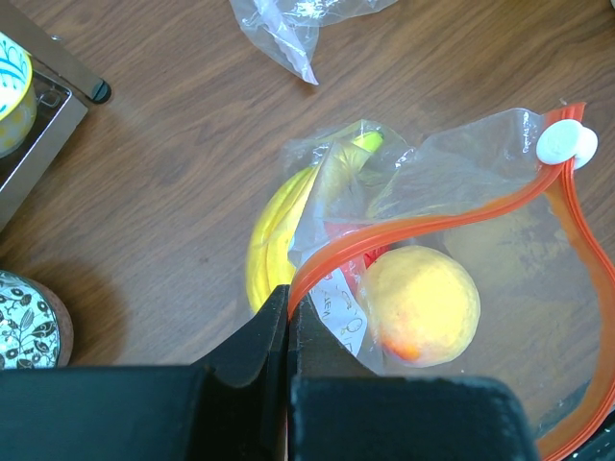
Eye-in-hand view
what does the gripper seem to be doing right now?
It seems to be holding the edge of a clear zip bag, likely to open or close it.
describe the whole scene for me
A dark gripper is at the zipper edge of a clear bag with a round yellow fruit-like item inside, on a brown wood-grain surface. Yellow banana-like items sit next to the round one, and a crumpled piece of clear plastic lies at the top. On the left are a metal tray or rack holding a yellow patterned cup and a round item with a black and white leafy pattern.
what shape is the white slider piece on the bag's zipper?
It's rounded, with a roughly oval disc-like face.
From this vantage point, how far off is the spot @ column 423, row 305?
Approx. 21.1 centimeters
Tell me the distance from the viewpoint to the spot at pixel column 253, row 116.
Approx. 34.2 centimeters
